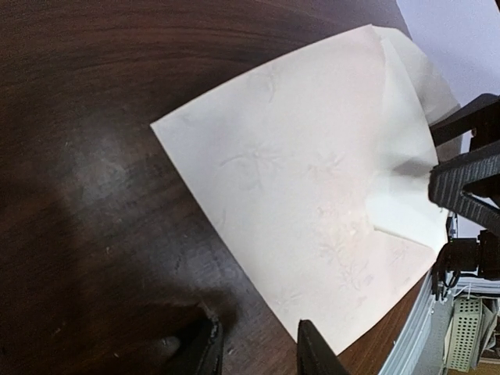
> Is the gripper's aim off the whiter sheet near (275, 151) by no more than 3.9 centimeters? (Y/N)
N
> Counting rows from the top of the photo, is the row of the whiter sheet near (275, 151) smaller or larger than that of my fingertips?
smaller
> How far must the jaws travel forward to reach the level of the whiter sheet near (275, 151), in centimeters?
4.1 centimeters
